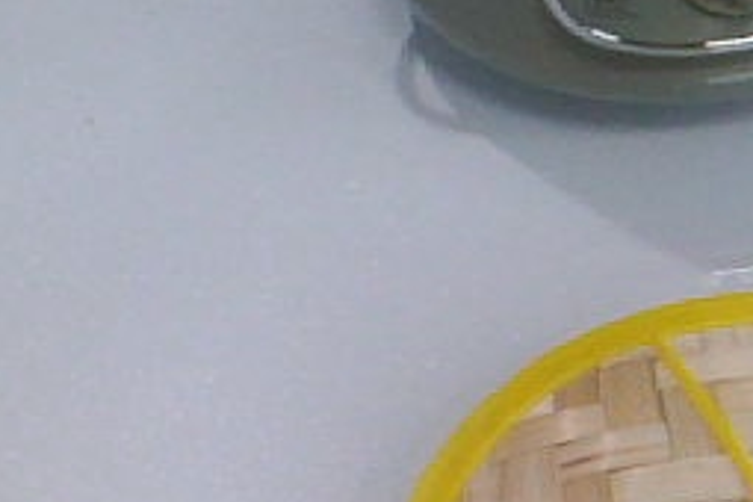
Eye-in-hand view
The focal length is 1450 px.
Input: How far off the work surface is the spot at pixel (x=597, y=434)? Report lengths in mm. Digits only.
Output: 28
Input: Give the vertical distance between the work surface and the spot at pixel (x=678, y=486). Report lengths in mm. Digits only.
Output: 36
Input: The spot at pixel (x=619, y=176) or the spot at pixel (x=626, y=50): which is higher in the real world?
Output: spot at pixel (x=626, y=50)
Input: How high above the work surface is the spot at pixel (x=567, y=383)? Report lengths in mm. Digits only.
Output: 22
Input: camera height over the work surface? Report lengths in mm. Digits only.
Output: 366
